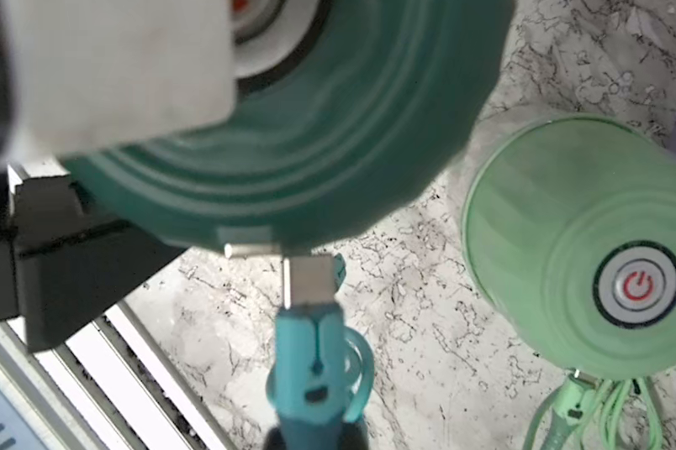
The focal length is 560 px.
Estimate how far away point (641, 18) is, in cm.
28.3
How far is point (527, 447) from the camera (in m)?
0.322
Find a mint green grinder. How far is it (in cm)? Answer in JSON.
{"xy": [599, 247], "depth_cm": 18.6}
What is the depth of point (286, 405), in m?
0.081
